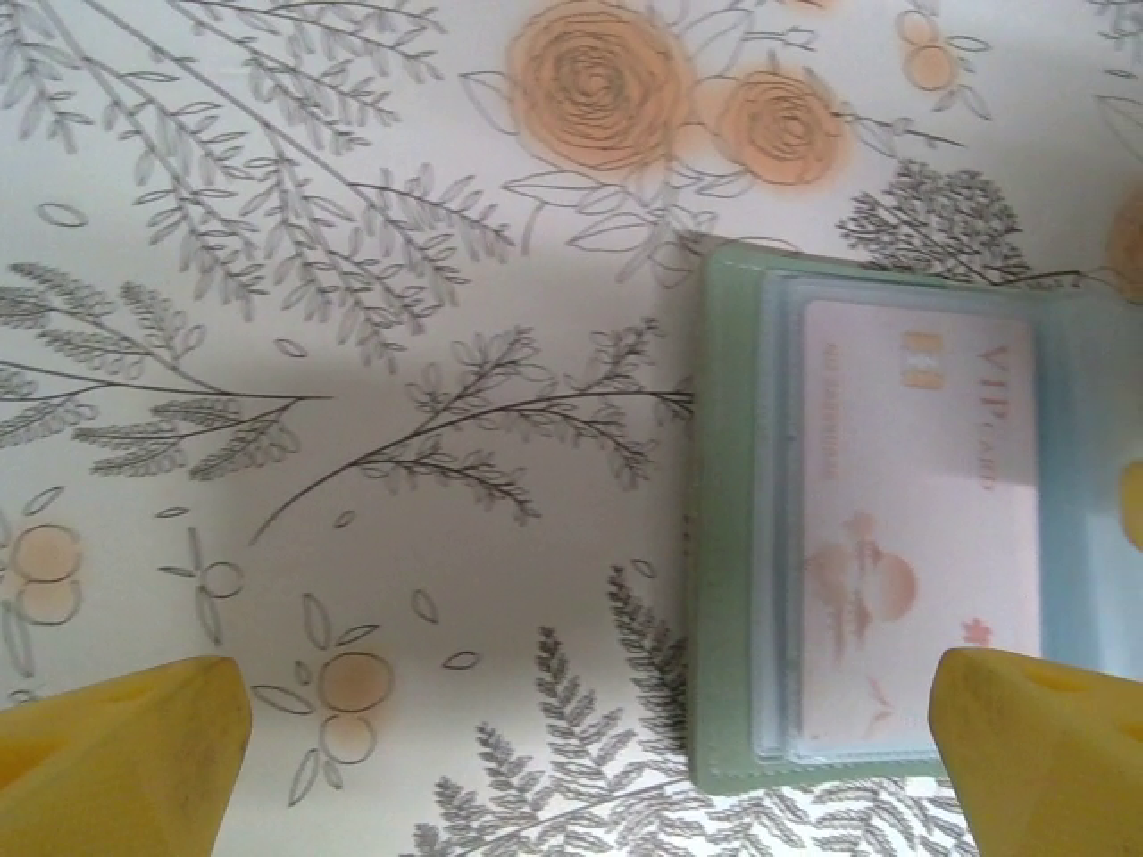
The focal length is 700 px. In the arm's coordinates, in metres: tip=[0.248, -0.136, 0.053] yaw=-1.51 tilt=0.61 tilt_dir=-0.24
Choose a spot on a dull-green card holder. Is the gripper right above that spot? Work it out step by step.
Dull-green card holder: pixel (733, 427)
Where the gripper would land: (546, 636)
Error right in the picture ≈ 0.035 m
Error up in the picture ≈ 0.040 m
Picture right, in the arm's axes = (cos(yaw), sin(yaw)) = (cos(-1.51), sin(-1.51)) = (0.061, -0.998)
Picture up, in the arm's axes = (-sin(yaw), cos(yaw)) = (0.998, 0.061)
Move = error right × picture right + error up × picture up = 0.035 × (0.061, -0.998) + 0.040 × (0.998, 0.061) = (0.042, -0.032) m
Goal = tip + move = (0.248, -0.136) + (0.042, -0.032) = (0.290, -0.168) m
Length of the move = √(0.042² + (-0.032)²) = 0.053 m
Lined up (within 0.02 m)? 0.053 ≥ 0.02, so no
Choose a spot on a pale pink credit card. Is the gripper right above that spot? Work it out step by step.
Pale pink credit card: pixel (918, 411)
Where the gripper would land: (546, 636)
Error right in the picture ≈ 0.076 m
Error up in the picture ≈ 0.043 m
Picture right, in the arm's axes = (cos(yaw), sin(yaw)) = (cos(-1.51), sin(-1.51)) = (0.061, -0.998)
Picture up, in the arm's axes = (-sin(yaw), cos(yaw)) = (0.998, 0.061)
Move = error right × picture right + error up × picture up = 0.076 × (0.061, -0.998) + 0.043 × (0.998, 0.061) = (0.048, -0.073) m
Goal = tip + move = (0.248, -0.136) + (0.048, -0.073) = (0.296, -0.209) m
Length of the move = √(0.048² + (-0.073)²) = 0.087 m
Lined up (within 0.02 m)? 0.087 ≥ 0.02, so no
